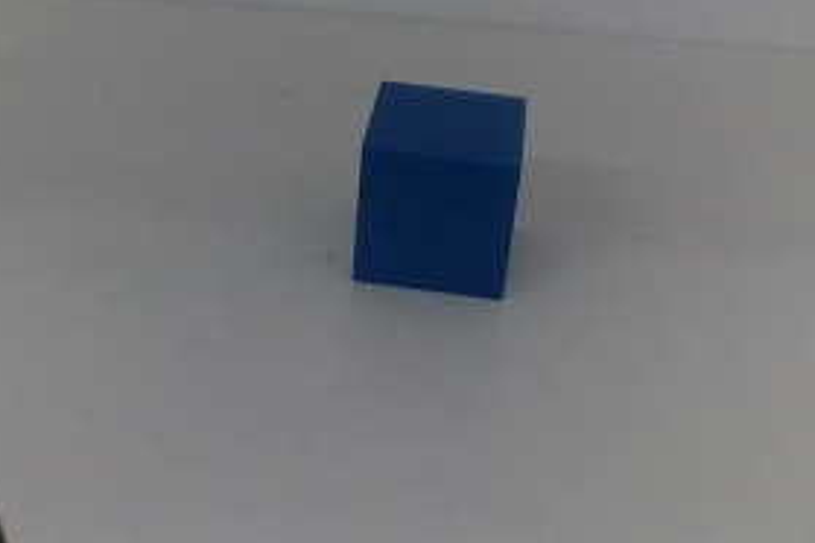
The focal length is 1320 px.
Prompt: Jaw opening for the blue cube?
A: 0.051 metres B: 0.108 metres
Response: A

